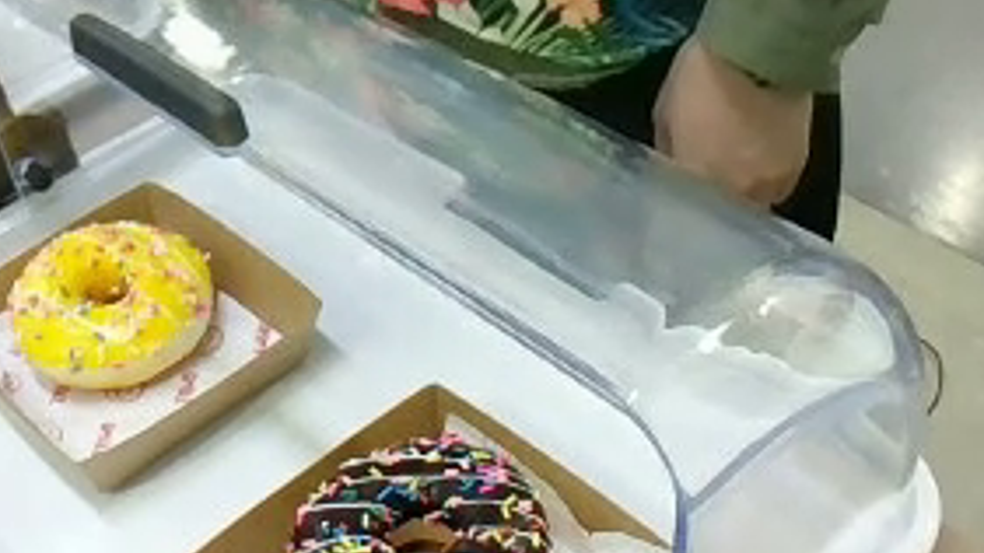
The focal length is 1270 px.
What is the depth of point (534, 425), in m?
0.509
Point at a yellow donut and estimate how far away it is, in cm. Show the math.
Location: (117, 299)
Edges: (12, 306), (211, 306)
Size in the image = 211 − 12 = 199 px
Physical size ≈ 9.3 cm
Depth = focal length × physical size ÷ size in the image = 1270 × 9.3 ÷ 199 = 59.4 cm
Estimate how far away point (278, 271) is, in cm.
56.3
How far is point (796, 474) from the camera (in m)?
0.339
